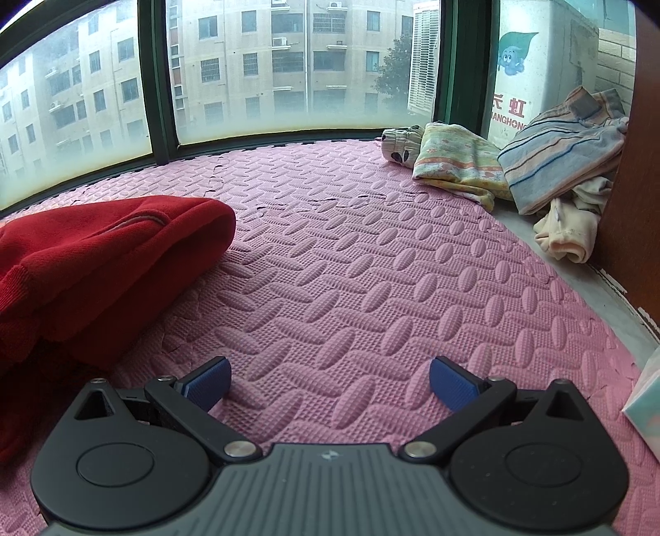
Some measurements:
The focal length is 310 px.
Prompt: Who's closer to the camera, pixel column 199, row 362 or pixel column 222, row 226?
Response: Pixel column 199, row 362.

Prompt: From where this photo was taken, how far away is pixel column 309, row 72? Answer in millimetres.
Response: 502 mm.

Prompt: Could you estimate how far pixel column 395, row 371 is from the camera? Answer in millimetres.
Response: 157 mm.

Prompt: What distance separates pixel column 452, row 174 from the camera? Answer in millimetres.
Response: 342 mm.

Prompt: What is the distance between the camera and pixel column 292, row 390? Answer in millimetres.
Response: 150 mm.

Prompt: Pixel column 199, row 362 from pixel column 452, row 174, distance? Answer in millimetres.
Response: 342 mm.

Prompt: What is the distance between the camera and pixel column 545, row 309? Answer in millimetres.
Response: 187 mm.

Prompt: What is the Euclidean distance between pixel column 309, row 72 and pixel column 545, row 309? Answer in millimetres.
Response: 579 mm.

